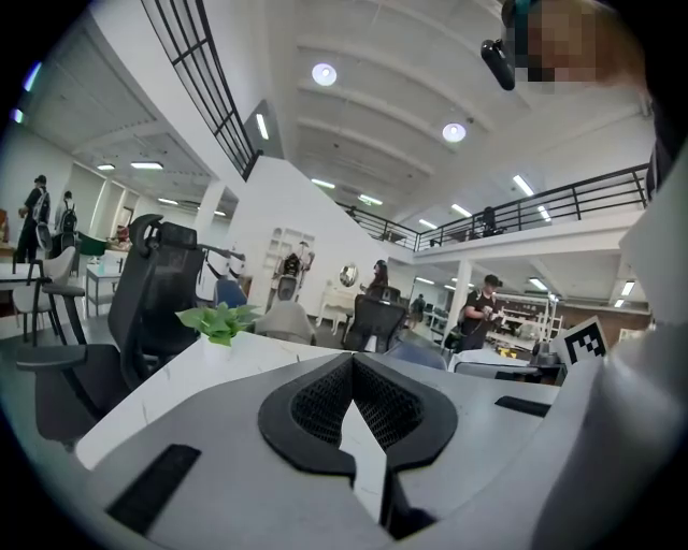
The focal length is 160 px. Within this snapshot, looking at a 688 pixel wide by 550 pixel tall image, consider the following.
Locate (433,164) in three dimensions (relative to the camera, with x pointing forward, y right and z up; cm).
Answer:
(489.3, 316.7, 402.1)

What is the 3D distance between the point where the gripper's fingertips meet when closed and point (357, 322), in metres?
1.500

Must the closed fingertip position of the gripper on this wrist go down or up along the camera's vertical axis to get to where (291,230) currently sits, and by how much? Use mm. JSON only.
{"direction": "up", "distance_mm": 999}

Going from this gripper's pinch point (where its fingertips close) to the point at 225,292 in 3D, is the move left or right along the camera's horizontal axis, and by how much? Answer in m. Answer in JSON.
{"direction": "left", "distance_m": 1.079}

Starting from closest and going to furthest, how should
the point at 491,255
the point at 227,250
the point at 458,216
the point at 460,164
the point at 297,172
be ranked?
the point at 227,250
the point at 491,255
the point at 297,172
the point at 460,164
the point at 458,216

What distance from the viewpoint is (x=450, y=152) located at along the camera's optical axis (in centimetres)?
410.1

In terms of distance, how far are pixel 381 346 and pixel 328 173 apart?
740.5 cm

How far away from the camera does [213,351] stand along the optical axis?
347 millimetres

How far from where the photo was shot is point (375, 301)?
1449 mm

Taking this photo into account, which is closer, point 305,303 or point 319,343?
point 319,343

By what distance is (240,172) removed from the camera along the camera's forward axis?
3.083 meters

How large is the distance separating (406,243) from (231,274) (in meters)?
5.565

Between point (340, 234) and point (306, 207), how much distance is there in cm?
99.0

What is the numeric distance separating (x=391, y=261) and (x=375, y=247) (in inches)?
82.10

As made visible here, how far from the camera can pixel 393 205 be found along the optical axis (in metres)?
7.652

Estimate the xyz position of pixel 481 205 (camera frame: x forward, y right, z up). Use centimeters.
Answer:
(493.2, 512.6, 263.7)

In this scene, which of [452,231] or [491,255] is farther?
[452,231]

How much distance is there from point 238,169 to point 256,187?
2.068ft

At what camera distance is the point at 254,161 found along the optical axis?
3.296 meters

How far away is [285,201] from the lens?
339.1 centimetres

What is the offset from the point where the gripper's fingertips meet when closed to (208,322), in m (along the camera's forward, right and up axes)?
(0.229, -0.371, -0.074)

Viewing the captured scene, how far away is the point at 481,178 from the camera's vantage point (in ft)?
12.080

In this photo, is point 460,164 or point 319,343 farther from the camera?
point 460,164

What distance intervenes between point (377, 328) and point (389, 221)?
4.845m

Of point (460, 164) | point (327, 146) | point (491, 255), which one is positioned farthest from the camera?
point (327, 146)

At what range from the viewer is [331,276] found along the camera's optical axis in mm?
3608

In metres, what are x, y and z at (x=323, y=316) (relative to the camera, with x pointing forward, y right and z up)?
(3.450, -0.526, -0.918)
